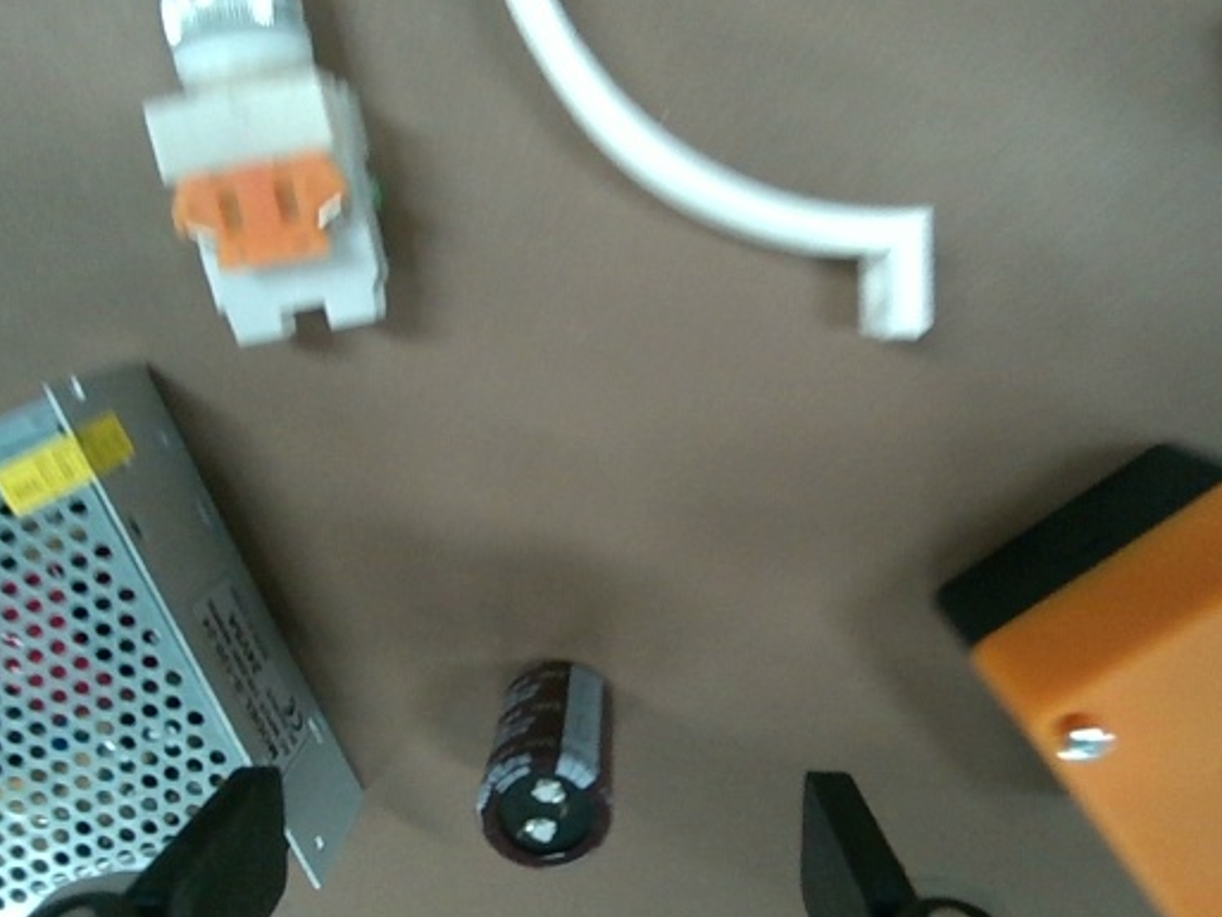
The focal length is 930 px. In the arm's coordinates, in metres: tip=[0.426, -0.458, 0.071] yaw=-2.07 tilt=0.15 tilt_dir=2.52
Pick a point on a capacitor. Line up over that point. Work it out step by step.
Capacitor: pixel (549, 758)
Going straight down, the gripper lands at: (558, 704)
Offset right in the picture ≈ -0.002 m
Offset up in the picture ≈ -0.005 m
Picture right, in the arm's axes = (cos(yaw), sin(yaw)) = (cos(-2.07), sin(-2.07)) = (-0.479, -0.878)
Picture up, in the arm's axes = (-sin(yaw), cos(yaw)) = (0.878, -0.479)
Move = offset right × picture right + offset up × picture up = -0.002 × (-0.479, -0.878) + (-0.005) × (0.878, -0.479) = (-0.003, 0.004) m
New position = tip + move = (0.426, -0.458) + (-0.003, 0.004) = (0.423, -0.454) m
Length of the move = √((-0.003)² + 0.004²) = 0.005 m
Lined up to begin with (within 0.02 m)? 0.005 < 0.02, so yes
